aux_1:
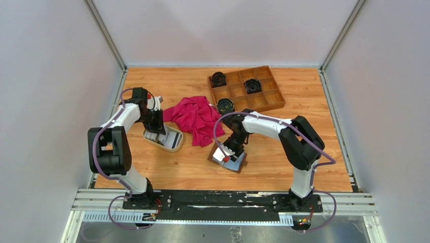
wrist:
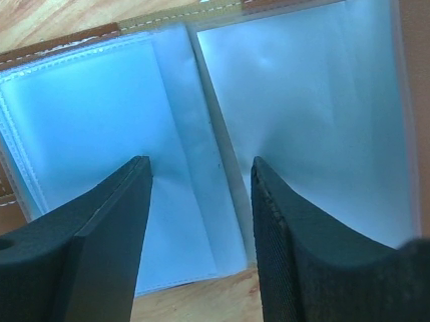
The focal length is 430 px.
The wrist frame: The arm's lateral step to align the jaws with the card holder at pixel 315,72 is thirty-seven millimetres right.
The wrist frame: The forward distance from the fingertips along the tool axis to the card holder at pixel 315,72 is twelve millimetres.
